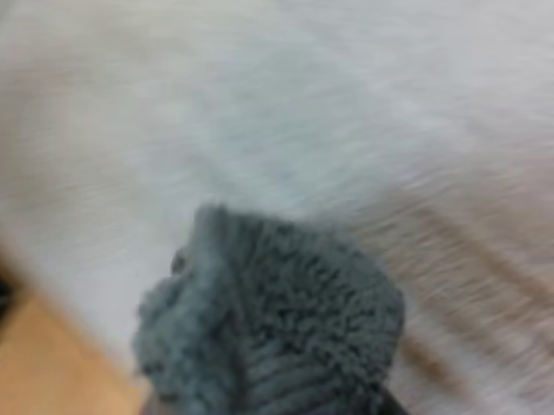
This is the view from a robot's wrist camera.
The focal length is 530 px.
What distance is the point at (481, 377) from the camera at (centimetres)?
33.3 centimetres
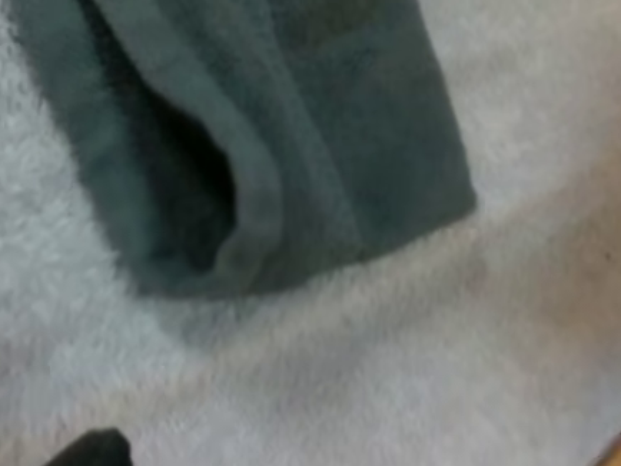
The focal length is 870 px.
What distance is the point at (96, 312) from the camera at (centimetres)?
25.8 centimetres
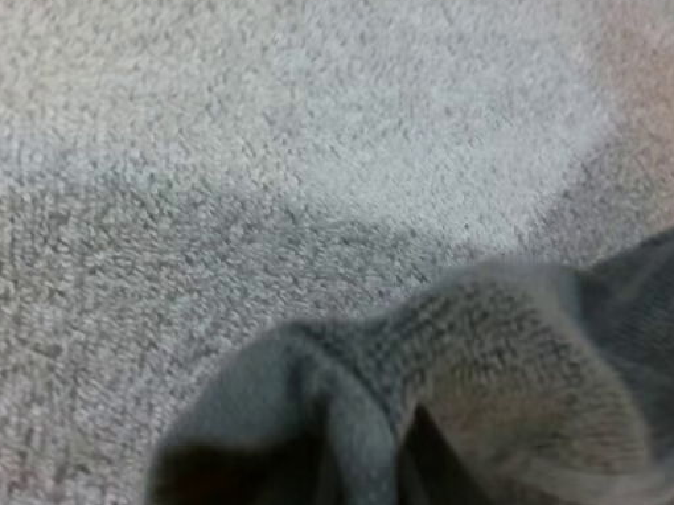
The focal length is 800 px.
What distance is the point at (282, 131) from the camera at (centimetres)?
19.9 centimetres
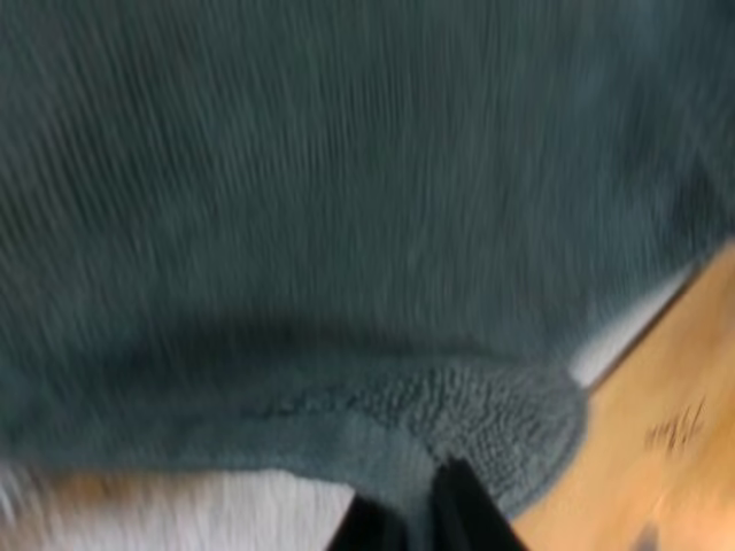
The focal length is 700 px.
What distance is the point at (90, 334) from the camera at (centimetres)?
9.7 centimetres
